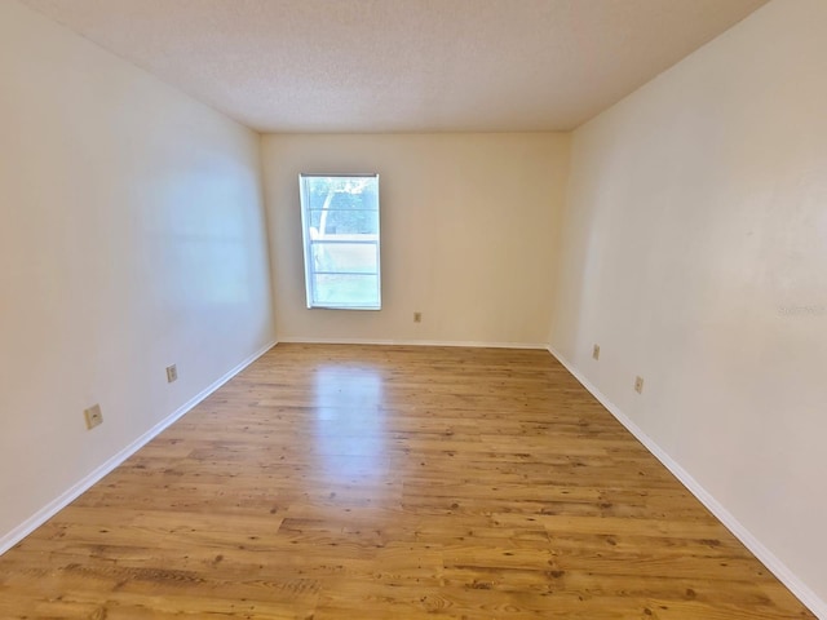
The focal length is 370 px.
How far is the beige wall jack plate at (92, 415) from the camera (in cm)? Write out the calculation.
Edge pixels: (91, 406), (95, 427)
Actual size: about 11.4 cm
Apparent size = sqrt((95 - 91)^2 + (427 - 406)^2) = 21 px
Depth = focal length * actual size / apparent size = 370 * 11.4 / 21 = 200.9 cm
